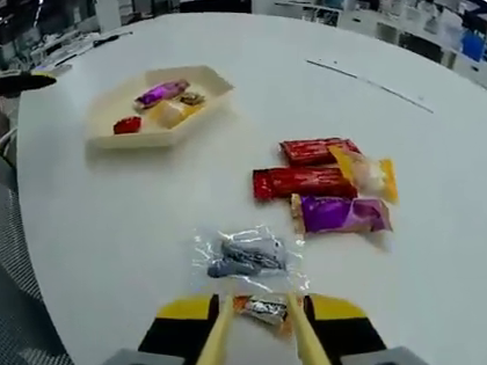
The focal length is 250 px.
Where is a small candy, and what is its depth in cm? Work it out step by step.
Location: (315, 214)
Endpoints: (341, 198), (341, 232)
Apparent span = 232 - 198 = 34 px
True span ~ 2.6 cm
Distance from the camera = focal length * true span / apparent span = 250 * 2.6 / 34 = 19.1 cm
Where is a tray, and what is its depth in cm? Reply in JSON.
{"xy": [114, 106], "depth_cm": 31.6}
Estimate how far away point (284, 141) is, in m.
0.247
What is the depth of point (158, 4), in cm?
438.1
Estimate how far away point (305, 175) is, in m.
0.212
